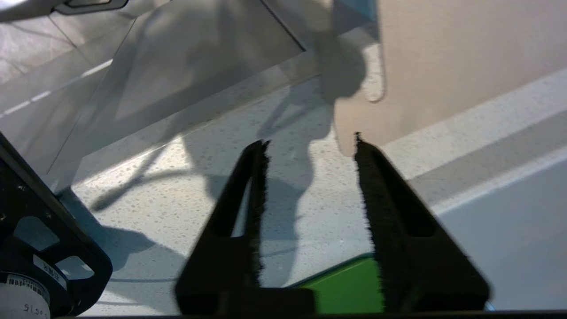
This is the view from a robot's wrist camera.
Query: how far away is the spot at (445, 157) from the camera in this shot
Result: about 30.7 centimetres
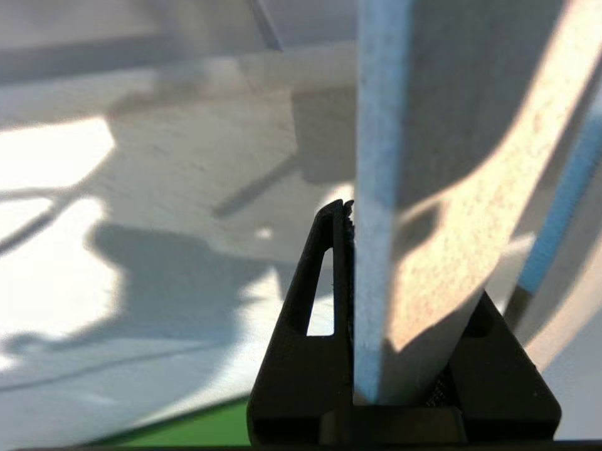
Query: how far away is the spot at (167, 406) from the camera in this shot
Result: about 34.5 centimetres
